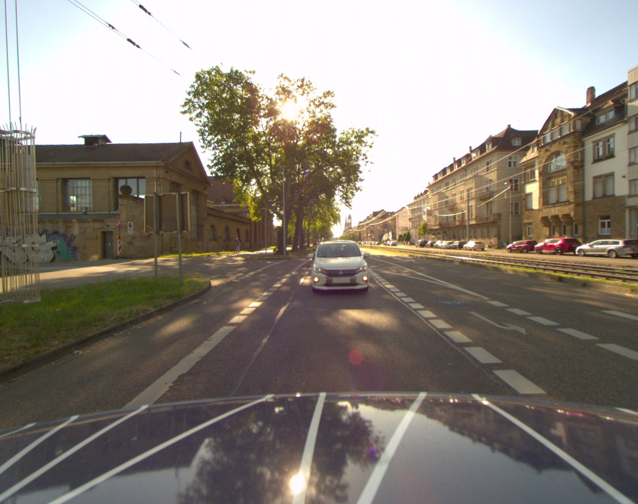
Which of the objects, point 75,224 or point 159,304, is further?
point 75,224

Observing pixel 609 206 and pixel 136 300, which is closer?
pixel 136 300

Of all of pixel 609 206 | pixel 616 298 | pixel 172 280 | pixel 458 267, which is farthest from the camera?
pixel 609 206

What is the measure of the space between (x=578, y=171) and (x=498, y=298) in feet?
108

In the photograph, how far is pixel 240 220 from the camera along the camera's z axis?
47.1m

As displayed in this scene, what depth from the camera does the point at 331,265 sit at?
8.45m

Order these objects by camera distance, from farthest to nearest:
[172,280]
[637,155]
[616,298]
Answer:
[637,155], [172,280], [616,298]

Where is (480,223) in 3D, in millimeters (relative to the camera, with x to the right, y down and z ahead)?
(28045, -5061, 51087)

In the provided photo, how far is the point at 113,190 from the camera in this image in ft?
83.2

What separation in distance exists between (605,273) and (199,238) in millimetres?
32933

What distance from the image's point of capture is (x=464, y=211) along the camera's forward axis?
58028 mm

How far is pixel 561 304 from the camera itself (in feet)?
22.6

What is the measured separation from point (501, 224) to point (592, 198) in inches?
659

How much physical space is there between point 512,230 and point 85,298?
140 ft

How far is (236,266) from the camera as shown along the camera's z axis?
17.7 meters

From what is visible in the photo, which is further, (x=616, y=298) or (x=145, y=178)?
(x=145, y=178)

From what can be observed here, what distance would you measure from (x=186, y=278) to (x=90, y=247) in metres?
15.1

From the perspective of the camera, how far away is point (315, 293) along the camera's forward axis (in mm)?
8099

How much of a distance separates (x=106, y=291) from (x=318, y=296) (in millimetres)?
6065

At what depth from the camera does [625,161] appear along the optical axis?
25839mm

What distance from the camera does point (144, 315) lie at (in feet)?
20.4

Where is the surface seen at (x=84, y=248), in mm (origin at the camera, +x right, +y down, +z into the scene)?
(-16712, -252, 21304)

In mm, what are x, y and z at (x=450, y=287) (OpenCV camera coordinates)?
(4206, 1136, 9512)
